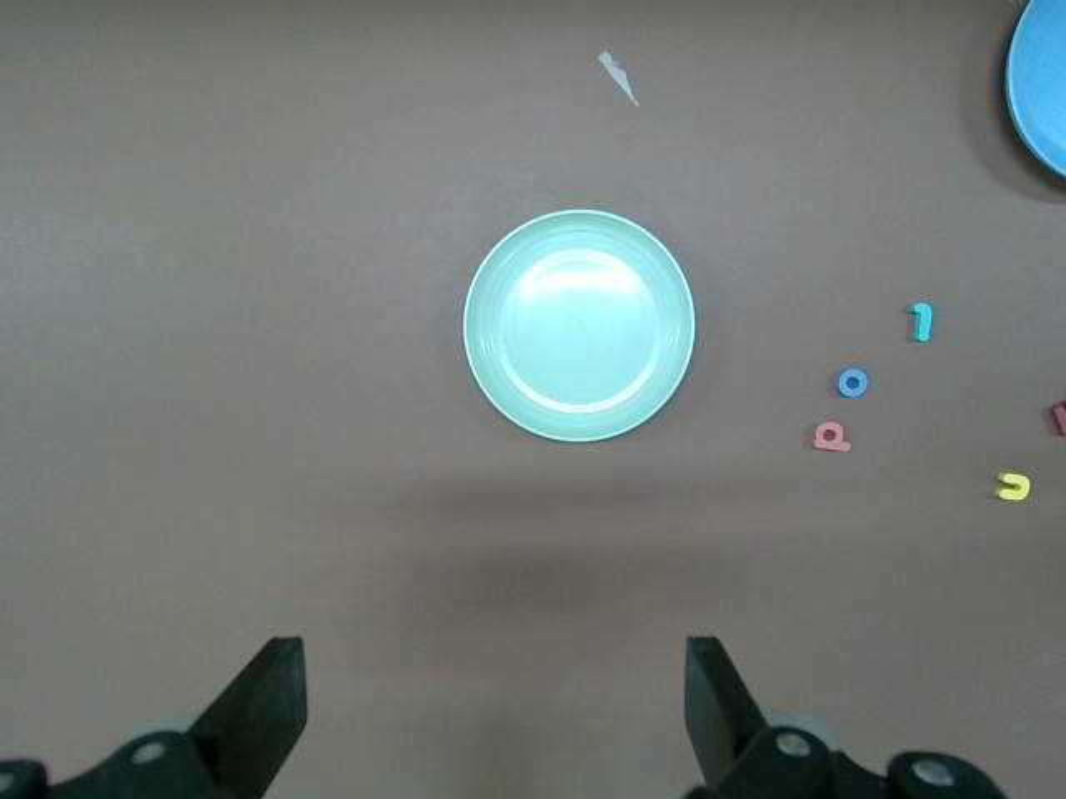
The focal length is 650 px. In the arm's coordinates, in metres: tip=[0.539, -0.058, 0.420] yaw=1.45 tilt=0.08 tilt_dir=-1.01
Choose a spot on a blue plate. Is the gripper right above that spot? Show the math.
Blue plate: at (578, 320)
Where the gripper would land: (556, 412)
Offset right in the picture ≈ 0.021 m
Offset up in the picture ≈ 0.080 m
Picture right, in the arm's axes = (cos(yaw), sin(yaw)) = (cos(1.45), sin(1.45)) = (0.121, 0.993)
Picture up, in the arm's axes = (-sin(yaw), cos(yaw)) = (-0.993, 0.121)
Move = offset right × picture right + offset up × picture up = 0.021 × (0.121, 0.993) + 0.080 × (-0.993, 0.121) = (-0.077, 0.031) m
Target = tip + move = (0.539, -0.058) + (-0.077, 0.031) = (0.462, -0.027) m
Distance to move = √((-0.077)² + 0.031²) = 0.083 m
Lined up (within 0.02 m)? 0.083 ≥ 0.02, so no
